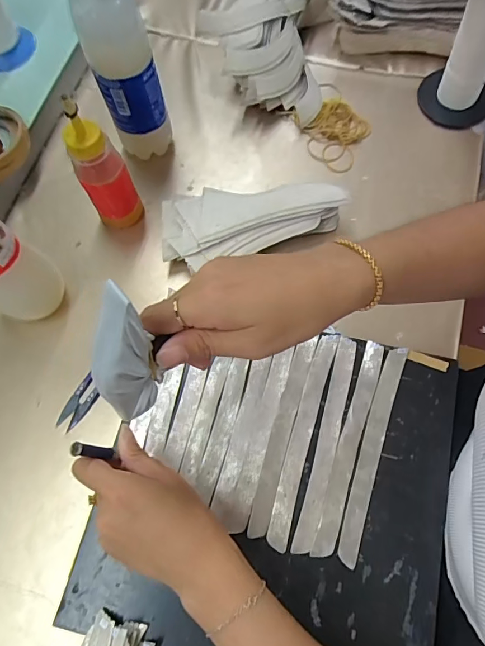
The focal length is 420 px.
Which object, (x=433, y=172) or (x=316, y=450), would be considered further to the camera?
(x=433, y=172)

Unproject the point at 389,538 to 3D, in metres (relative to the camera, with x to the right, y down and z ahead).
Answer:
(0.127, 0.186, 0.341)

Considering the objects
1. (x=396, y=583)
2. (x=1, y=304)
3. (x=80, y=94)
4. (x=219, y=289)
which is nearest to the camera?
(x=219, y=289)

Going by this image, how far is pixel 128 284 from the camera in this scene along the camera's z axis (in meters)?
0.487

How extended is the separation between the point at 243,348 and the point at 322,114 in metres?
0.427

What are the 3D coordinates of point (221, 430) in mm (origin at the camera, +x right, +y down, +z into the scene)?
(-19, 100, 387)

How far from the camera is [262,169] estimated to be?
0.539 m

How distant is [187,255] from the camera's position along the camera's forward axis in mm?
462

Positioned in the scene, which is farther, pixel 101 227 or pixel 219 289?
pixel 101 227

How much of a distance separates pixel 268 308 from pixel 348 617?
0.884 ft

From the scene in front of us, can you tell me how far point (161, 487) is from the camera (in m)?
0.300

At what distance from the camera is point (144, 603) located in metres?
0.334

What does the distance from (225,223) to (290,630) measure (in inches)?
14.61

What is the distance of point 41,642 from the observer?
34.8cm

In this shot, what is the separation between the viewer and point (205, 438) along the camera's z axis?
1.261ft

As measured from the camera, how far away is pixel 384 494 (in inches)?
14.05

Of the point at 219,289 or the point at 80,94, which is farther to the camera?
the point at 80,94

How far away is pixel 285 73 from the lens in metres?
0.556

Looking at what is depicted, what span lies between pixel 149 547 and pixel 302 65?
0.587 meters

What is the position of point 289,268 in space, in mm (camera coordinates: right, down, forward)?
(29, -32, 259)

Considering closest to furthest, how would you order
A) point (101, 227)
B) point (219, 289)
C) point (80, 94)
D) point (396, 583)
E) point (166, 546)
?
point (219, 289)
point (166, 546)
point (396, 583)
point (101, 227)
point (80, 94)

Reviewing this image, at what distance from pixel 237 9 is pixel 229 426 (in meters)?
0.485

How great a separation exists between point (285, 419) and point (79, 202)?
35.0 cm
